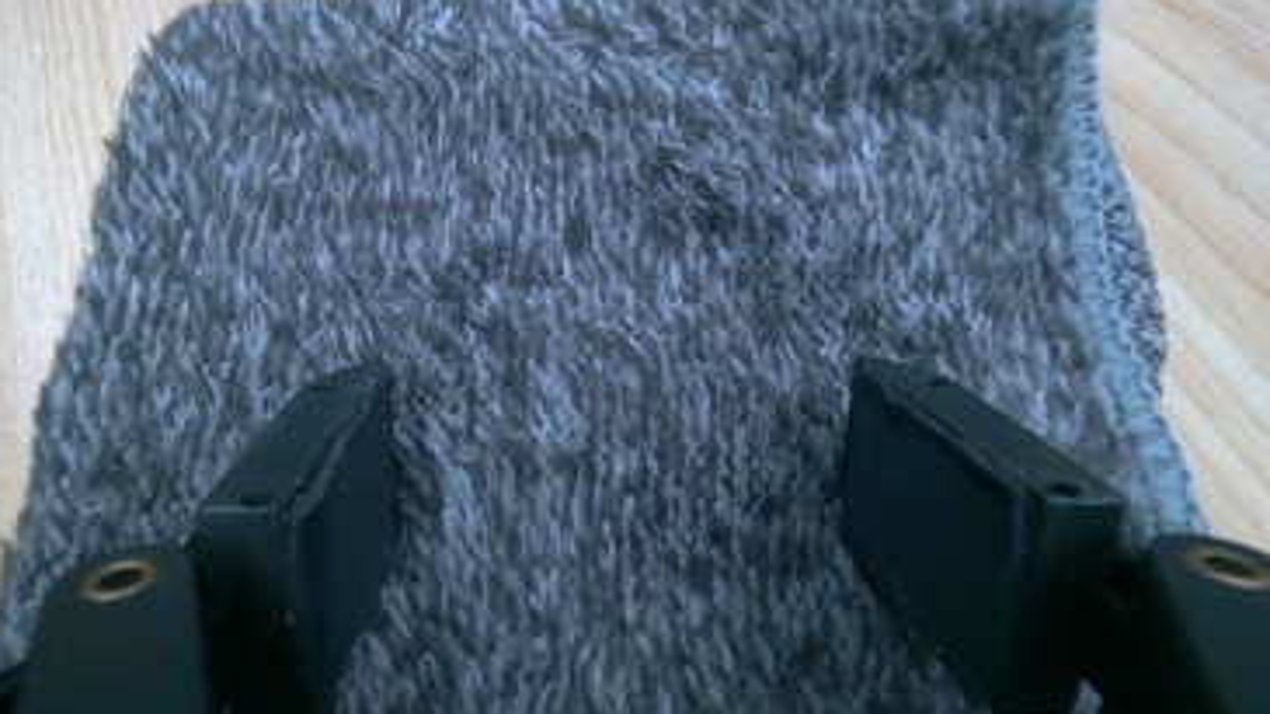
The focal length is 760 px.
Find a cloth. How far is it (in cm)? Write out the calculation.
Pixel: (607, 290)
Edges: (57, 358), (1156, 358)
Size in the image = 1156 − 57 = 1099 px
Physical size ≈ 15.1 cm
Depth = focal length × physical size ÷ size in the image = 760 × 15.1 ÷ 1099 = 10.4 cm
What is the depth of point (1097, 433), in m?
0.098
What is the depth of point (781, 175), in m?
0.119
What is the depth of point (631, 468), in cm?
9.8
